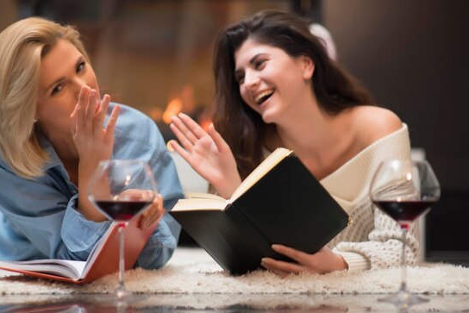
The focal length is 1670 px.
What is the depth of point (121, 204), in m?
2.432
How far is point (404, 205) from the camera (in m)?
2.442
